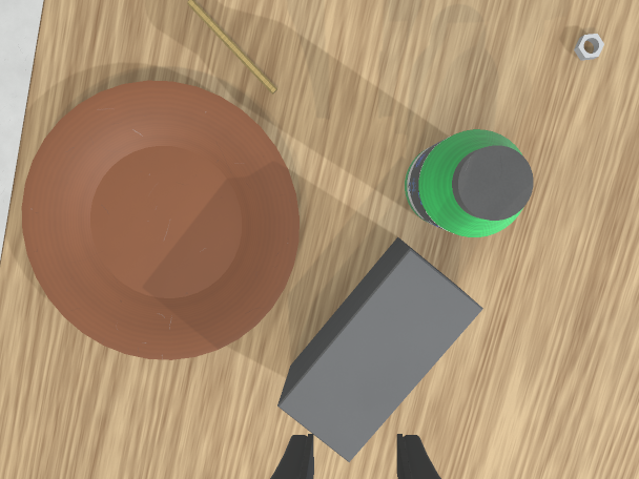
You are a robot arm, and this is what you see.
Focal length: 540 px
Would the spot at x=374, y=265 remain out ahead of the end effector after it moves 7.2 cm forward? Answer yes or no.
Yes.
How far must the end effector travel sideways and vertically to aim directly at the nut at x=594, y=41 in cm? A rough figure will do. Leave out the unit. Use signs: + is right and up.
+14, +17
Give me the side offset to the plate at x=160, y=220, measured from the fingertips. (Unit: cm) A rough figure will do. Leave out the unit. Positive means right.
-12
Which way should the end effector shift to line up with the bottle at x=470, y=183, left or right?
right
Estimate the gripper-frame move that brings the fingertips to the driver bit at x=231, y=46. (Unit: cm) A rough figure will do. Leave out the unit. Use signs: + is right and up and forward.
-7, +17, +16
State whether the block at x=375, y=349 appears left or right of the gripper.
right
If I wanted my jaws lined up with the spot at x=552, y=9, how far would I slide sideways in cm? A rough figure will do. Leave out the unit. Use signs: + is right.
+11
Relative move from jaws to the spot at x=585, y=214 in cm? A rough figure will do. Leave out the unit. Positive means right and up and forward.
+14, +7, +17
